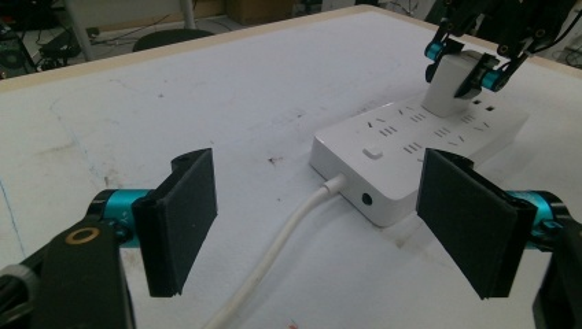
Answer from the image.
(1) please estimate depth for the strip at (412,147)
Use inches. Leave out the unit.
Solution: 9.2
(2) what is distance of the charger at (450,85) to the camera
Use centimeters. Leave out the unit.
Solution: 25.8
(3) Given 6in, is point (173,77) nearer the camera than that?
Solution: No.
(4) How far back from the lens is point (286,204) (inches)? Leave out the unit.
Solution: 8.6
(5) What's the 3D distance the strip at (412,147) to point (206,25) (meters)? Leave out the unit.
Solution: 2.546
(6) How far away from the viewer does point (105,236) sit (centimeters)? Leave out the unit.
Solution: 6.2
